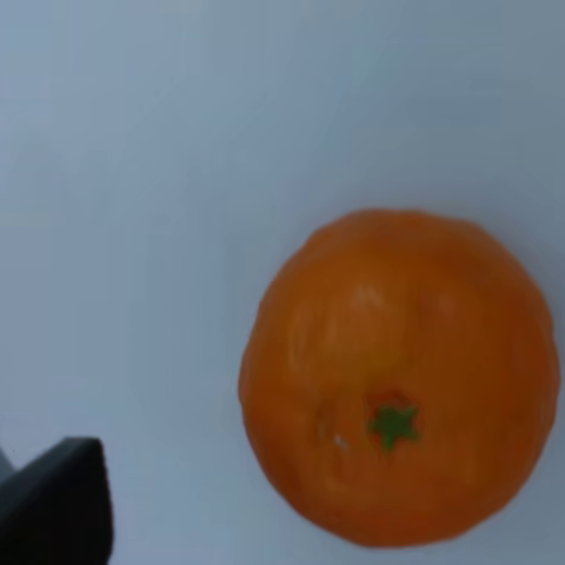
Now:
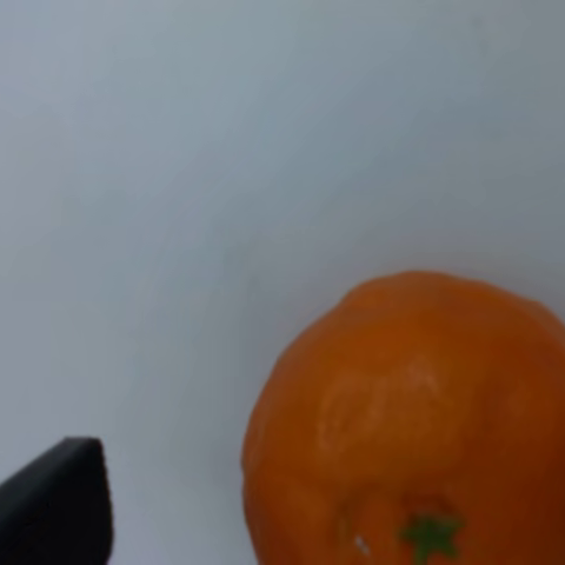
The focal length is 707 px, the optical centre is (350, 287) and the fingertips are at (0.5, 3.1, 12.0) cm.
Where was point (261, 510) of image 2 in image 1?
[257, 426]
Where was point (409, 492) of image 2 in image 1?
[369, 392]
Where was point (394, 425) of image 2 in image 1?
[348, 338]
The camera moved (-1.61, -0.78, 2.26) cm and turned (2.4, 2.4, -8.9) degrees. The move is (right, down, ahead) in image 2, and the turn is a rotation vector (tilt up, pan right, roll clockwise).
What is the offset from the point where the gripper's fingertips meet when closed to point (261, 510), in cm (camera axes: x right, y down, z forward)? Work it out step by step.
Match in image 1: (257, 426)
Lens distortion: small
With the camera's turn undone = (257, 426) rotated by (-2.4, -2.4, 8.9) degrees = (203, 439)
Parallax in y = 439 - 510 = -71 px
Pixels from centre = 439 - 287 = 152 px
Depth = (focal length * move down - pixels from centre * move ahead) / parallax = (707 * (-0.78) - 152 * 2.26) / (-71) = (-551.46 - 343.52) / (-71) = -894.98 / (-71) = 12.6 cm
Right of the camera = (x - centre x) * depth / focal length = (261 - 350) * 12.6 / 707 = -1.6 cm
Down from the camera = (y - centre y) * depth / focal length = (510 - 287) * 12.6 / 707 = 4.0 cm
Offset = (right, down, depth) - fingertips = (-1.6, 4.0, 12.6) - (0.5, 3.1, 12.0) = (-2.1, 0.9, 0.6) cm
Between the fingers? maybe
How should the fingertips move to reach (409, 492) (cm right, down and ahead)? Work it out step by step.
Match in image 1: (369, 392)
Lens distortion: small
With the camera's turn undone = (369, 392) rotated by (-2.4, -2.4, 8.9) degrees = (321, 422)
Parallax in x = 321 - 409 = -88 px
Pixels from centre = 321 - 350 = -29 px
Depth = (focal length * move right - pixels from centre * move ahead) / parallax = (707 * (-1.61) - (-29) * 2.26) / (-88) = (-1138.27 - (-65.54)) / (-88) = -1072.73 / (-88) = 12.2 cm
Right of the camera = (x - centre x) * depth / focal length = (409 - 350) * 12.2 / 707 = 1.0 cm
Down from the camera = (y - centre y) * depth / focal length = (492 - 287) * 12.2 / 707 = 3.5 cm
Offset = (right, down, depth) - fingertips = (1.0, 3.5, 12.2) - (0.5, 3.1, 12.0) = (0.5, 0.4, 0.2) cm
Between the fingers? yes
